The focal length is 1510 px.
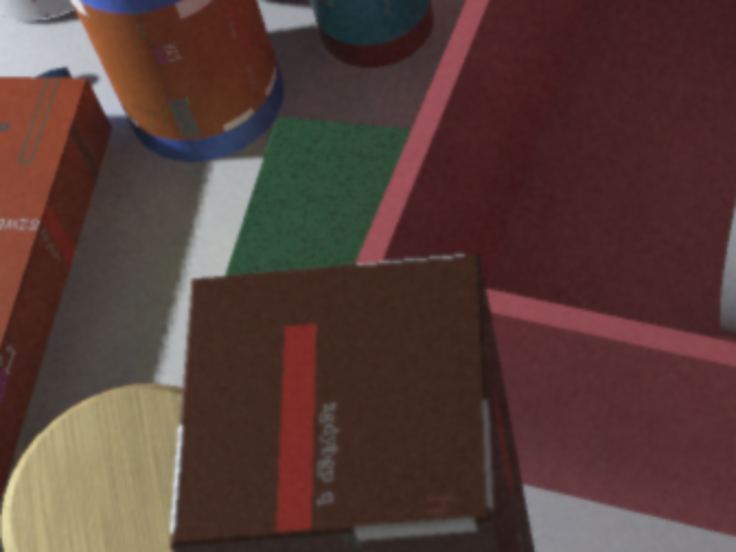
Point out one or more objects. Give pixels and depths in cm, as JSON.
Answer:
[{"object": "box", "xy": [366, 515], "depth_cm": 31.9}]

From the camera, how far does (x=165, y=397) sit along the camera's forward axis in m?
0.45

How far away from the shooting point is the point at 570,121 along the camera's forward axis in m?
0.62

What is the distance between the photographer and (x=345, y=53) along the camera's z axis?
651 mm

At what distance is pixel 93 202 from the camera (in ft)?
2.09

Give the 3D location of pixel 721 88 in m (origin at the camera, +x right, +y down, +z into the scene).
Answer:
(0.146, -0.078, 0.614)

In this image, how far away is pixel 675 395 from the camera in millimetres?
442

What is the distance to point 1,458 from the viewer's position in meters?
0.57

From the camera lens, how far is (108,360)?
59.5 centimetres

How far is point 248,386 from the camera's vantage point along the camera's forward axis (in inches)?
13.40
